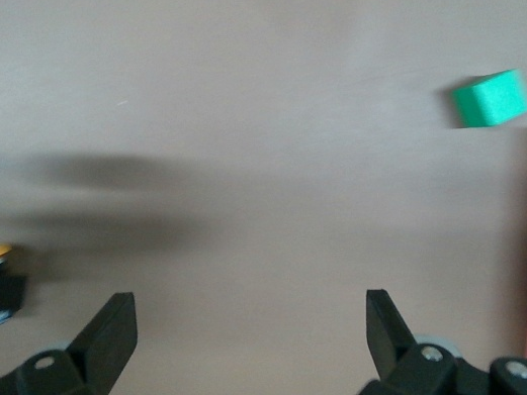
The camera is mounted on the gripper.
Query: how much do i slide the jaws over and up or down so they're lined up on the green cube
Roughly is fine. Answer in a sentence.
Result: Aiming the tool tip at the green cube without moving forward requires 248 millimetres to the right and 91 millimetres up.
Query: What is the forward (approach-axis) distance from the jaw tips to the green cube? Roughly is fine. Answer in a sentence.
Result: Moving straight along its axis, the tool tip reaches the level of the green cube after 263 millimetres.
